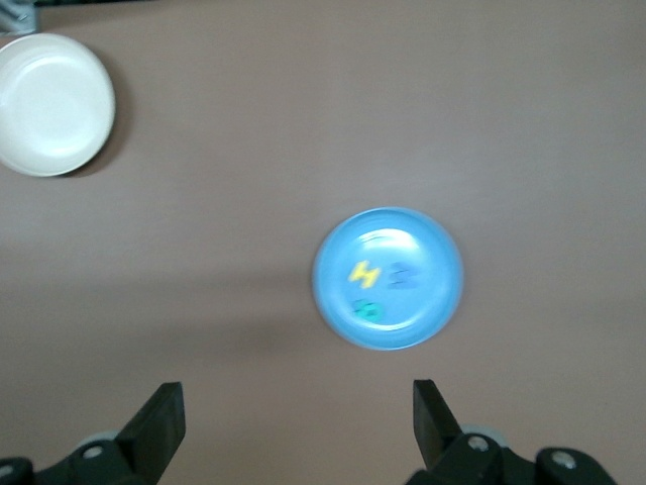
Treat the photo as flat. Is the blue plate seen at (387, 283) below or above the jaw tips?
above
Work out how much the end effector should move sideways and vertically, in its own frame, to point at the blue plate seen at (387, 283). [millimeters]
right by 102 mm, down by 41 mm
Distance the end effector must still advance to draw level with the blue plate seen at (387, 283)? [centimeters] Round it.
39 cm
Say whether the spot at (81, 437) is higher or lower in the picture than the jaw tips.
lower
